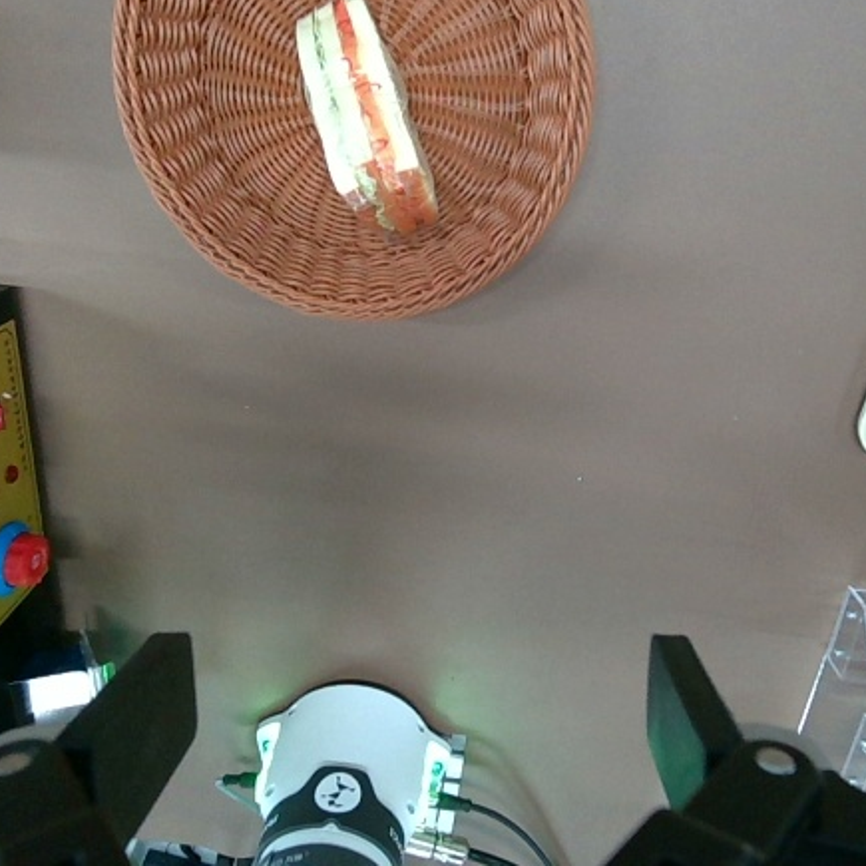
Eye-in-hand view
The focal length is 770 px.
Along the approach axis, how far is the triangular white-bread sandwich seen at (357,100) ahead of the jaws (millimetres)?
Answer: The triangular white-bread sandwich seen at (357,100) is 307 millimetres ahead.
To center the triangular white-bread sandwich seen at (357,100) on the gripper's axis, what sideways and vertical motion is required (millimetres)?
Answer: The sideways and vertical offset from the gripper's axis to the triangular white-bread sandwich seen at (357,100) is 59 millimetres to the left and 173 millimetres up.
